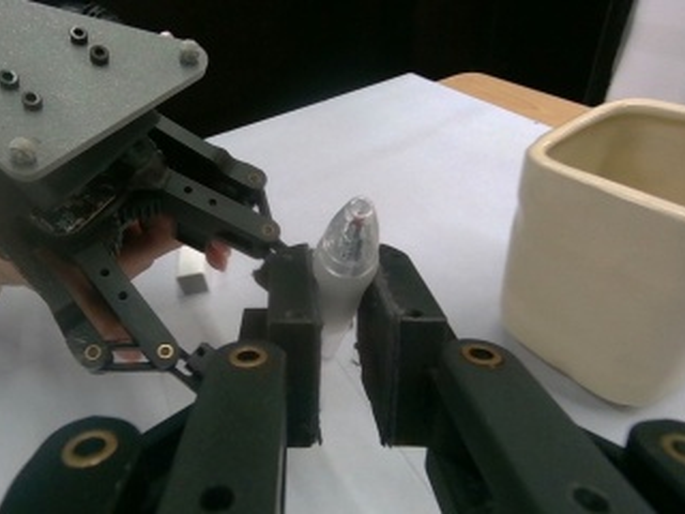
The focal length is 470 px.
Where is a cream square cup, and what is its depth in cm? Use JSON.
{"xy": [623, 298], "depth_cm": 17.5}
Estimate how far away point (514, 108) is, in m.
0.511
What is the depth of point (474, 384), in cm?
6.4
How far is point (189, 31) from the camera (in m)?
1.062
